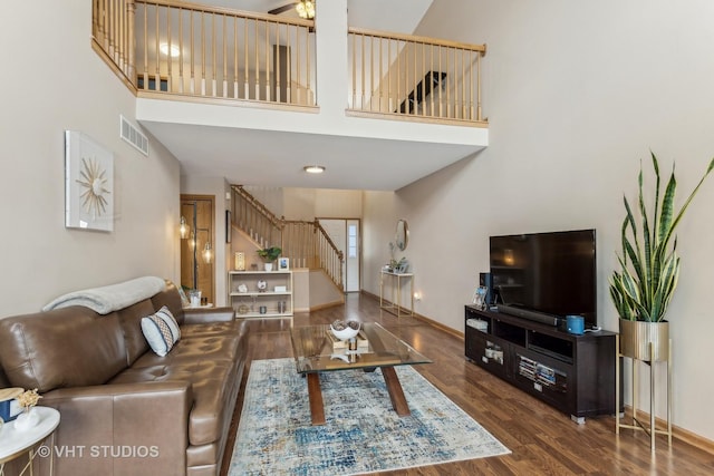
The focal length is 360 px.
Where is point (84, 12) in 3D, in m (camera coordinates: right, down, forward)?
(-1.92, -1.59, 2.52)

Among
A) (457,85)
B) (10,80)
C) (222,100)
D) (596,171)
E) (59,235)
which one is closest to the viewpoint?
(10,80)

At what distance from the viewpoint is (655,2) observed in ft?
7.93

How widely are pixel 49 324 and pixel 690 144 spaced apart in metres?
3.76

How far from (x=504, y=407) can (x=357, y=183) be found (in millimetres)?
4494

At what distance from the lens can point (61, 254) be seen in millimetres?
2230

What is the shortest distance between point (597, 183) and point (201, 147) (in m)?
4.03

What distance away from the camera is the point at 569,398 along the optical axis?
2.53m

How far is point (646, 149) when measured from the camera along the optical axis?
2.49m

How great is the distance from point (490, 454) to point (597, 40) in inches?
124

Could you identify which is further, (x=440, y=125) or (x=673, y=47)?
(x=440, y=125)

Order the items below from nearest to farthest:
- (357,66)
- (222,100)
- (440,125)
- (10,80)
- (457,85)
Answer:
(10,80) → (222,100) → (440,125) → (457,85) → (357,66)

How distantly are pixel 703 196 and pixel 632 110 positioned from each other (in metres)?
0.80

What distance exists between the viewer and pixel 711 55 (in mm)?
2109

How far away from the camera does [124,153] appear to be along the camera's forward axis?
3141mm

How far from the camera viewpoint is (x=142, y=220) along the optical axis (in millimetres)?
3586

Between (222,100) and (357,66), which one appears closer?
(222,100)

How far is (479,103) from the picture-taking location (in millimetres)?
4406

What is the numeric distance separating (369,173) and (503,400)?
3.72m

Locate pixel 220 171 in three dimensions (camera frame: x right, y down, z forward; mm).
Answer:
(-2095, -1026, 5480)

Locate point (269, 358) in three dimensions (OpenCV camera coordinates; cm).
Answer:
(-98, 135, 402)

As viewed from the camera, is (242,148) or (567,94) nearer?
(567,94)

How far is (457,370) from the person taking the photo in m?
3.57
